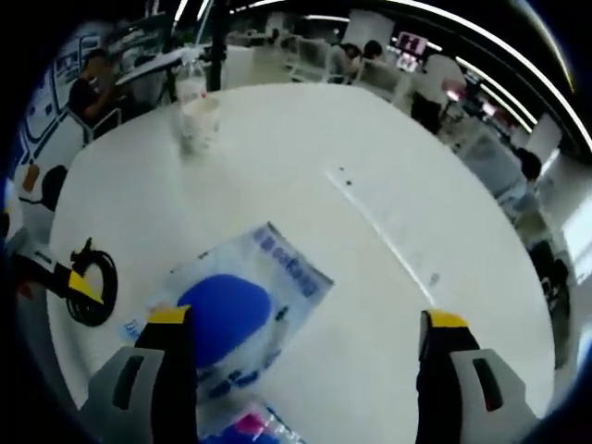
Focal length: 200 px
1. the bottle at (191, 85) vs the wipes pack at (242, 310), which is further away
the bottle
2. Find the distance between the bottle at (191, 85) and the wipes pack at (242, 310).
around 13.4 inches
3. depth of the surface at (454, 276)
around 9.5 inches
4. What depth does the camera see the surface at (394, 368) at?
around 6.2 inches
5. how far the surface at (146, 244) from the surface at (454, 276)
around 17.5 inches
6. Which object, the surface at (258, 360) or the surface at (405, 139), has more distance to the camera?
the surface at (405, 139)
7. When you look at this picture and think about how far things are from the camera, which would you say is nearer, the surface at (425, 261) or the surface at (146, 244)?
the surface at (146, 244)
